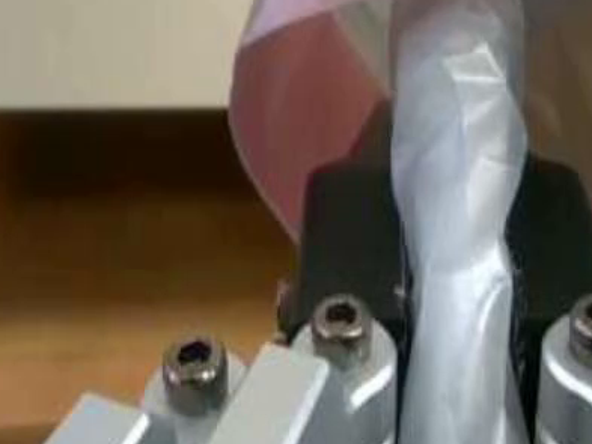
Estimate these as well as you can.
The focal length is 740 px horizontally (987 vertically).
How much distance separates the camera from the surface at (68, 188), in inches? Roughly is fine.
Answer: ~27 in
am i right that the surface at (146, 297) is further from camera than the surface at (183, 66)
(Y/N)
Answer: Y
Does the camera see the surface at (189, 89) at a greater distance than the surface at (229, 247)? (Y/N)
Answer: N
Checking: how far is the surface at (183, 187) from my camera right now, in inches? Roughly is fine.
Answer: ~28 in
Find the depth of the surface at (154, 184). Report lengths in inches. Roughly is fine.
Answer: ~28 in
